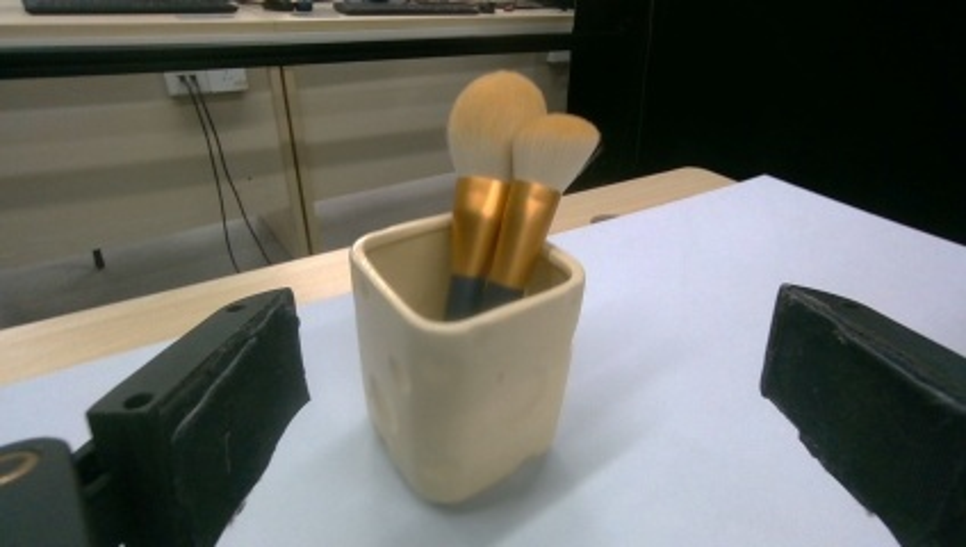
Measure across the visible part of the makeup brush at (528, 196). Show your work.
Physical size ≈ 7.7 cm
Edges: (488, 275), (571, 115)
Apparent size = sqrt((571 - 488)^2 + (275 - 115)^2) = 180 px
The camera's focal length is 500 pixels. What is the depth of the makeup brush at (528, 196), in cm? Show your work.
Depth = focal length * physical size / apparent size = 500 * 7.7 / 180 = 21.4 cm
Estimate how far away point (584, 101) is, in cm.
138.8
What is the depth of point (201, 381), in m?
0.06
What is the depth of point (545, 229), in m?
0.21
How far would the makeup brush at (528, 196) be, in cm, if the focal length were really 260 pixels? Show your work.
Depth = focal length * physical size / apparent size = 260 * 7.7 / 180 = 11.1 cm
